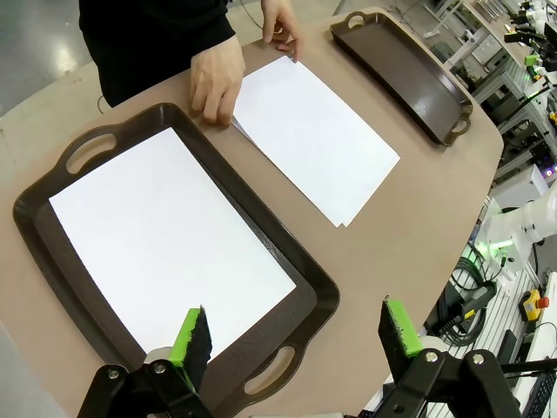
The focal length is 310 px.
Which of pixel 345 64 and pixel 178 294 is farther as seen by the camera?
pixel 345 64

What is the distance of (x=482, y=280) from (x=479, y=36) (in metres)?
1.78

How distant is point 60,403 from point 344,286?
17.22 inches

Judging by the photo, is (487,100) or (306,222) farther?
(487,100)

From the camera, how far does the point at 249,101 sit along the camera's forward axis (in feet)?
1.67

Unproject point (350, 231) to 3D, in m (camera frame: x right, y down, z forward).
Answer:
(0.109, 0.014, 0.496)

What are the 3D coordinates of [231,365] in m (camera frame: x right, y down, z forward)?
(-0.066, 0.182, 0.368)

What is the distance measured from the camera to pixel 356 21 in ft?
2.30

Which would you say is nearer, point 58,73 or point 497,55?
point 58,73

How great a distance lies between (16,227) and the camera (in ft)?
1.04

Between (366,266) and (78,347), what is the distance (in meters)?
0.43

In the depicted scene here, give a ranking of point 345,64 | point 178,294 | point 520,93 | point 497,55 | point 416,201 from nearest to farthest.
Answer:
point 178,294 < point 416,201 < point 345,64 < point 520,93 < point 497,55

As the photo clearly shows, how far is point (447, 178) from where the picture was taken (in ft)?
2.08

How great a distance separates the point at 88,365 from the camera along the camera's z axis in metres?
0.31

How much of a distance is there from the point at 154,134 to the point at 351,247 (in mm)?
349

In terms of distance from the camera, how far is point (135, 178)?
39.9 cm

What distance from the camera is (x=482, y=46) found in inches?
117.83

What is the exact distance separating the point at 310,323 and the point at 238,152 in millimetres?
273

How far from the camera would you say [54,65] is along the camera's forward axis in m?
1.31

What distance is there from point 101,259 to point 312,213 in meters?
0.31

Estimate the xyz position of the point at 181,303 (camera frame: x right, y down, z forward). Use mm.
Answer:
(-127, 102, 372)

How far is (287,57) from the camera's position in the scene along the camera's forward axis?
581 millimetres

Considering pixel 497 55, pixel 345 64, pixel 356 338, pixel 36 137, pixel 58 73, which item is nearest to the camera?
pixel 356 338
